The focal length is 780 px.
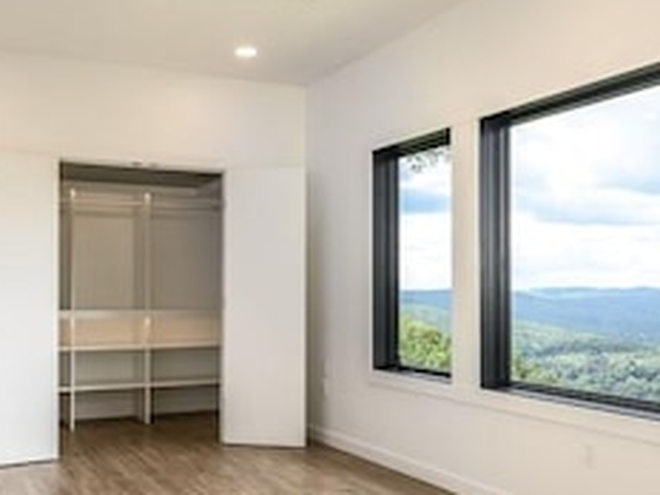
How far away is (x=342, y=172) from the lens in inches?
237

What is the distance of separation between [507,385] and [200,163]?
3.03 metres

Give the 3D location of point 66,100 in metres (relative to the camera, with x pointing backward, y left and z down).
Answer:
(-5.75, 1.93, -1.05)

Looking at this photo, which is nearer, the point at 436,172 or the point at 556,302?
the point at 556,302

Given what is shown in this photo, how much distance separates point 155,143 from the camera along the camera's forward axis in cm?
605

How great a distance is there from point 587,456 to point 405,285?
82.1 inches

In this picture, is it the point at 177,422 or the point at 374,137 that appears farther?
the point at 177,422

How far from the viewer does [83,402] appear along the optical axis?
696cm

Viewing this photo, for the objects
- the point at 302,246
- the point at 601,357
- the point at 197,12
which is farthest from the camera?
the point at 302,246

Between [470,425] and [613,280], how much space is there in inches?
46.5

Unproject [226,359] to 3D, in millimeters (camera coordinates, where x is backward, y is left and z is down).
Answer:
(-5967, 812, 888)

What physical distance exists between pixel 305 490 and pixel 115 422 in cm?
296

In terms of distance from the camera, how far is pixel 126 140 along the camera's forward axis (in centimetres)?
593

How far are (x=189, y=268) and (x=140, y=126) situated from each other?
6.12ft

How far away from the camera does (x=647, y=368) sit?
367 centimetres

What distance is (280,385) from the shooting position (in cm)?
594

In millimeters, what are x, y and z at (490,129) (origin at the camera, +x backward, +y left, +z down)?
(-4597, -913, -657)

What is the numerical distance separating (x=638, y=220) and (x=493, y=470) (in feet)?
5.03

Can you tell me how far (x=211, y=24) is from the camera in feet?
16.6

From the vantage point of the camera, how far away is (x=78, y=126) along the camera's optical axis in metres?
5.77

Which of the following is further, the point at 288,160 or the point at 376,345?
the point at 288,160

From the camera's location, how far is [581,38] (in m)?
3.88

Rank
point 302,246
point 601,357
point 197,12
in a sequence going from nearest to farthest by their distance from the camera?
1. point 601,357
2. point 197,12
3. point 302,246
